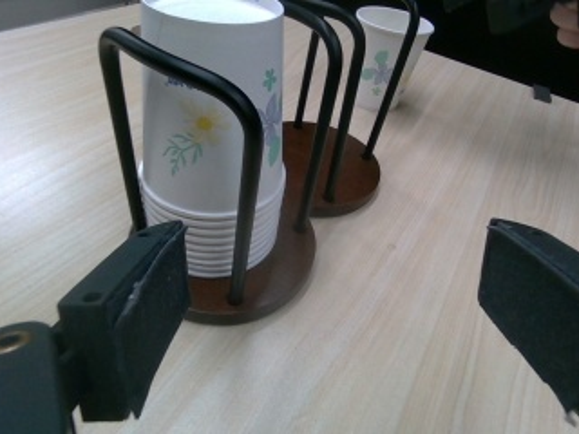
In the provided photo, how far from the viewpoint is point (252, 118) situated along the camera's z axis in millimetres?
119

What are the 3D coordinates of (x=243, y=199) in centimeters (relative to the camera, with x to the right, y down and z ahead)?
(-1.6, -0.6, 14.2)

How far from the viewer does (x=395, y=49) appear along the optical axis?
1.151 feet

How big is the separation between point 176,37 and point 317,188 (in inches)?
6.18

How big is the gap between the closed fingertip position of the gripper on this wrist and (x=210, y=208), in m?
0.077

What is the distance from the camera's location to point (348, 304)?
220 millimetres

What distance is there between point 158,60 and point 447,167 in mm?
281

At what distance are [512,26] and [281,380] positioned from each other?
26.6 centimetres

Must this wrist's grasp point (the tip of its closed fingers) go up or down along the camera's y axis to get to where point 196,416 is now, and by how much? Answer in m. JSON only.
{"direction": "down", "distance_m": 0.078}

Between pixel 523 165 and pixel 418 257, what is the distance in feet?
0.603

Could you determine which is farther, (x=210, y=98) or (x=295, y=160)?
(x=295, y=160)

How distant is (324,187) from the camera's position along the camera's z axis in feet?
0.902

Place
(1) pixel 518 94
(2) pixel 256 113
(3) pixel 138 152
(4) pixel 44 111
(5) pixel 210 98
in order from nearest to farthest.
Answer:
(2) pixel 256 113 < (5) pixel 210 98 < (3) pixel 138 152 < (4) pixel 44 111 < (1) pixel 518 94

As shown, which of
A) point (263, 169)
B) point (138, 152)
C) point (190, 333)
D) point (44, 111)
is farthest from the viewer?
point (44, 111)

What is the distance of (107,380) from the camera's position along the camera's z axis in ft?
0.212

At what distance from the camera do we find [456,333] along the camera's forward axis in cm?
21.5

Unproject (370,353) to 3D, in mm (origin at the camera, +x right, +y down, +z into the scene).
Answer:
(41, 70, 199)

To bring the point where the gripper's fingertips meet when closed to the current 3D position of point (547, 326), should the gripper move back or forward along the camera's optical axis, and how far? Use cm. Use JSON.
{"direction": "back", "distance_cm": 4.2}

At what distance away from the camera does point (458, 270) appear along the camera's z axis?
25.0cm

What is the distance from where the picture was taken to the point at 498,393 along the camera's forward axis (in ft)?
0.633

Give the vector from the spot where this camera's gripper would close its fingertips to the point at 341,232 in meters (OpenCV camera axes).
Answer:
(0.023, 0.003, 0.148)

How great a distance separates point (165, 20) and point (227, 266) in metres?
0.114

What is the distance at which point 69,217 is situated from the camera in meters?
0.240

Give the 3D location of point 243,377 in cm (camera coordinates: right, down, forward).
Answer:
(-2.1, 7.5, 18.3)

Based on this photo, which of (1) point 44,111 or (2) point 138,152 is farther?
(1) point 44,111

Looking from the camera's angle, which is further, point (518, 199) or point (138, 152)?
point (518, 199)

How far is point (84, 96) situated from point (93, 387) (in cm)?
33.6
